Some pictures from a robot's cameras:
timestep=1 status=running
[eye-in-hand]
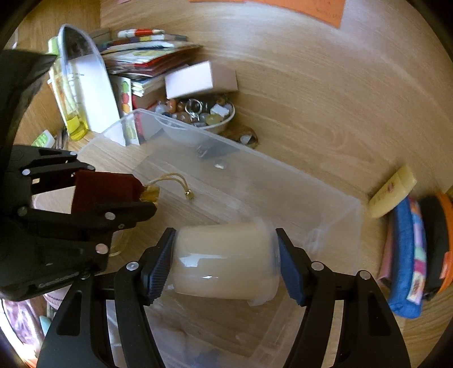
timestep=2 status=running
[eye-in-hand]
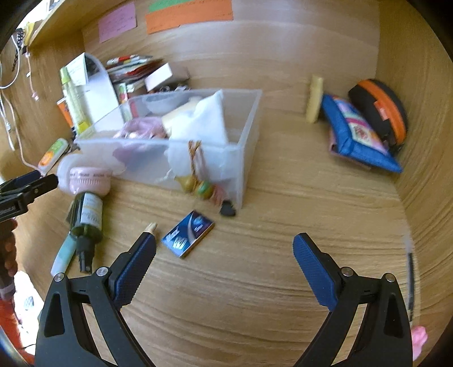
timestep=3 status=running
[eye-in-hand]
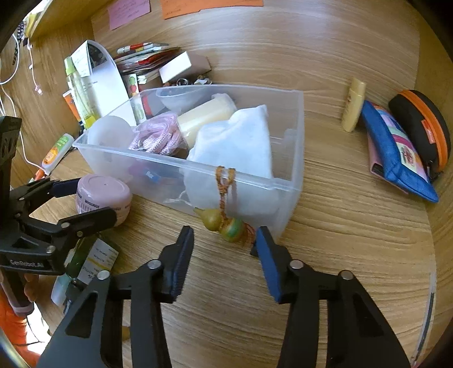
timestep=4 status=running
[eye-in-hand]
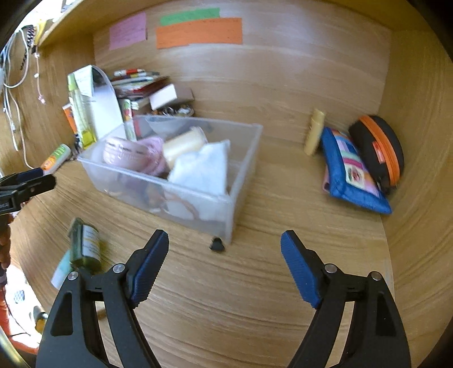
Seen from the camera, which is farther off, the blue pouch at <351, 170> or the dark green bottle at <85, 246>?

the blue pouch

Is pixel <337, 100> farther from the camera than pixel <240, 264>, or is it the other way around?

pixel <337, 100>

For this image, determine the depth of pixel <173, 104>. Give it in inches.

roughly 13.6 in

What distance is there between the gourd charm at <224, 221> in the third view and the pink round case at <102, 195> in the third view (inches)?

roughly 4.5 in

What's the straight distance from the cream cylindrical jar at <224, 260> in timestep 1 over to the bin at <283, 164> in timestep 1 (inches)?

roughly 3.5 in

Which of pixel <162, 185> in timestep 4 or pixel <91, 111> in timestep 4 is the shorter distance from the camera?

pixel <162, 185> in timestep 4

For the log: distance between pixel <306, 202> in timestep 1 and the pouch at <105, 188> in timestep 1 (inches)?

roughly 6.7 in

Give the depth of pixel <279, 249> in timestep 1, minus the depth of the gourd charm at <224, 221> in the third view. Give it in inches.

-1.1 in

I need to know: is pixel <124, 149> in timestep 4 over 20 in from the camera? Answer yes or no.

no

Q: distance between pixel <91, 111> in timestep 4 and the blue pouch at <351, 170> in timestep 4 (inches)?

roughly 22.7 in

